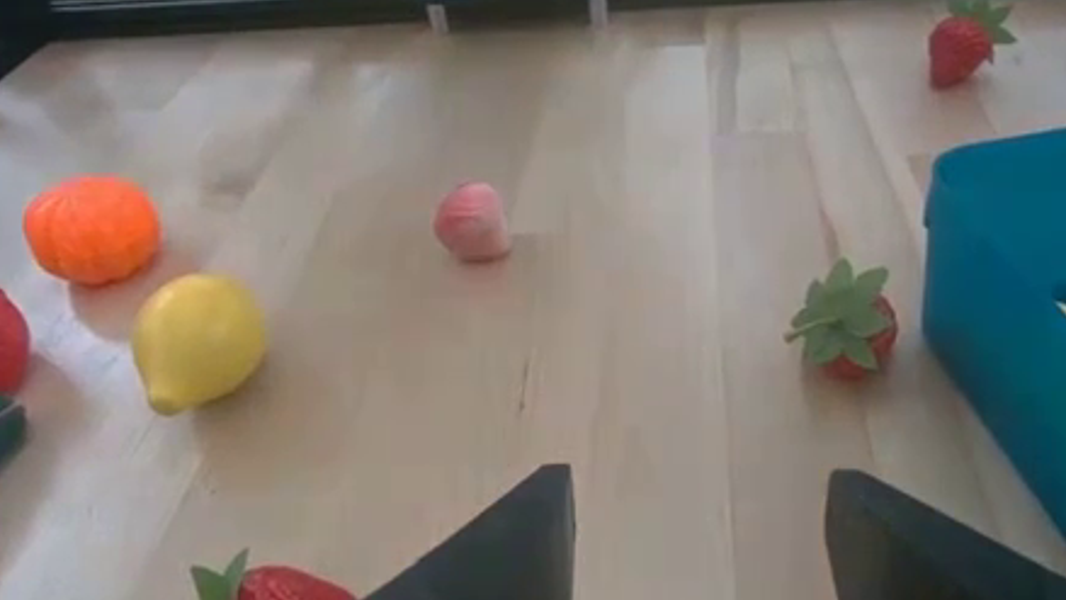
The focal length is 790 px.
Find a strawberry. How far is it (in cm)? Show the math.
Position in the image: (967, 35)
Edges: (931, 41), (1013, 41)
Size in pixels = 1013 - 931 = 82 px
True size ~ 4.4 cm
Depth = focal length * true size / size in pixels = 790 * 4.4 / 82 = 42.4 cm
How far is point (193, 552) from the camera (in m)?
0.258
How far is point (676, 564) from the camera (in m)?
0.244
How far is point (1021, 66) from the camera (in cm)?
43.5
